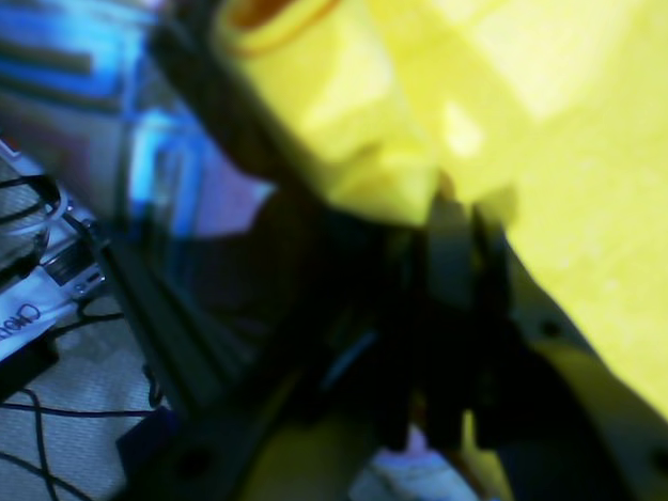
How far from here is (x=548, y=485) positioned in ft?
0.252

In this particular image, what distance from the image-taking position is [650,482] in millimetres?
54

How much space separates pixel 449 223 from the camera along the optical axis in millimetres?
106

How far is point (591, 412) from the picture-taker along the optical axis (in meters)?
0.064

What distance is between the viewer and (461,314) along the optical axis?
3.46 inches

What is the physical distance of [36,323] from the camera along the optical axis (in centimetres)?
76.8

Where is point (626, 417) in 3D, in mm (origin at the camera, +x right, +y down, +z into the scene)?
(35, 20, 64)

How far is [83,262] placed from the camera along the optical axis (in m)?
0.776

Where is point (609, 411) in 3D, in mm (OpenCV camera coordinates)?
(33, 19, 64)

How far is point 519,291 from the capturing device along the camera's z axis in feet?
0.298

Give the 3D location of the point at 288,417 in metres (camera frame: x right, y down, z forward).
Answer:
(-0.005, 0.021, 0.073)

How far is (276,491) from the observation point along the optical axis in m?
0.069
